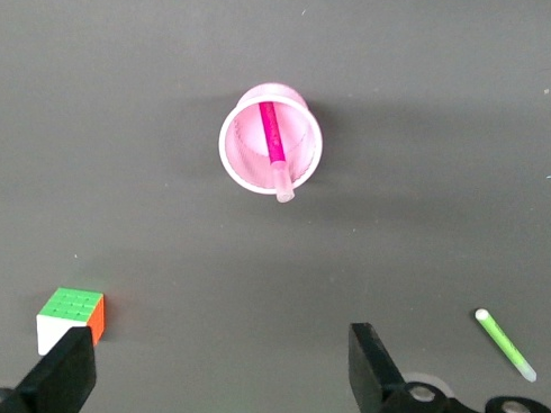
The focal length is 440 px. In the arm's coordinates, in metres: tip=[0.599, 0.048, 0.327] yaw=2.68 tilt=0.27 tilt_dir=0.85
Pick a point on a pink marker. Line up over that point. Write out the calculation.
Pink marker: pixel (281, 172)
Going straight down, the gripper lands at: (261, 141)
Error right in the picture ≈ 0.021 m
Error up in the picture ≈ -0.007 m
Picture right, in the arm's axes = (cos(yaw), sin(yaw)) = (cos(2.68), sin(2.68)) = (-0.895, 0.445)
Picture up, in the arm's axes = (-sin(yaw), cos(yaw)) = (-0.445, -0.895)
Move = error right * picture right + error up * picture up = 0.021 * (-0.895, 0.445) + (-0.007) * (-0.445, -0.895) = (-0.016, 0.016) m
Target = tip + move = (0.599, 0.048) + (-0.016, 0.016) = (0.583, 0.064) m
Length of the move = sqrt((-0.016)^2 + 0.016^2) = 0.023 m
Already lined up (within 0.02 m)? 0.023 >= 0.02, so no
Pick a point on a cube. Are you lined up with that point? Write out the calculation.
Cube: pixel (71, 307)
Going straight down, the gripper lands at: (261, 141)
Error right in the picture ≈ -0.235 m
Error up in the picture ≈ -0.201 m
Picture right, in the arm's axes = (cos(yaw), sin(yaw)) = (cos(2.68), sin(2.68)) = (-0.895, 0.445)
Picture up, in the arm's axes = (-sin(yaw), cos(yaw)) = (-0.445, -0.895)
Move = error right * picture right + error up * picture up = -0.235 * (-0.895, 0.445) + (-0.201) * (-0.445, -0.895) = (0.300, 0.075) m
Target = tip + move = (0.599, 0.048) + (0.300, 0.075) = (0.899, 0.123) m
Length of the move = sqrt(0.300^2 + 0.075^2) = 0.309 m
Lined up (within 0.02 m)? 0.309 >= 0.02, so no
